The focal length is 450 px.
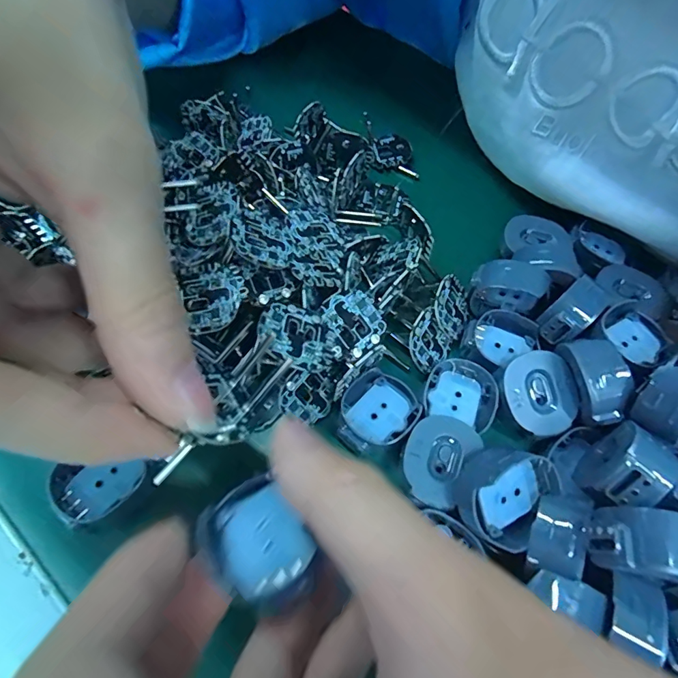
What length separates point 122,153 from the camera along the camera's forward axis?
8.3 cm

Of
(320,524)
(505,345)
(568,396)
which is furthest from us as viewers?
(505,345)

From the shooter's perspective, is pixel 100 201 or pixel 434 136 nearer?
pixel 100 201

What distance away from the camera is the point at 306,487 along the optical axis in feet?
0.28

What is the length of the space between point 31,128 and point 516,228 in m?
0.17

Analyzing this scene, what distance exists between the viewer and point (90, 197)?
8.2 centimetres

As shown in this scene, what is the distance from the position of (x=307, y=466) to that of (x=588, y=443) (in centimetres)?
10.9

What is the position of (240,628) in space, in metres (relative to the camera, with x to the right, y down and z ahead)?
(-0.022, 0.063, 0.098)

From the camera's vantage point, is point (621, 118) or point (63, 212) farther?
point (621, 118)

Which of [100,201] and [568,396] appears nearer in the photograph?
[100,201]

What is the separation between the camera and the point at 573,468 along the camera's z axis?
148mm

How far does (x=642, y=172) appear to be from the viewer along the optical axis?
0.17 metres

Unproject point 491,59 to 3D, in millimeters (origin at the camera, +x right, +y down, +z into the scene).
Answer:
(63, -116, 185)

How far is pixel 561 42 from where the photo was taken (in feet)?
0.55

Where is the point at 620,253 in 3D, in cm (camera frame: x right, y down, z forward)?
(12.2, -3.7, 19.4)

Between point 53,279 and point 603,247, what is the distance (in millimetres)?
207

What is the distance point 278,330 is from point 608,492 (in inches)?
4.03

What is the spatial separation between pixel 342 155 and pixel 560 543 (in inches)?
6.88

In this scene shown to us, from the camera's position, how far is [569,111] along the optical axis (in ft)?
0.59

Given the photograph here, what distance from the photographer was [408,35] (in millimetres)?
256

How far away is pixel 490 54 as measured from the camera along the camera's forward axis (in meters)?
0.18

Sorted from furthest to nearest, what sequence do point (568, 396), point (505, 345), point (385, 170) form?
point (385, 170) → point (505, 345) → point (568, 396)

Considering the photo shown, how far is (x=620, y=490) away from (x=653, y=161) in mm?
122
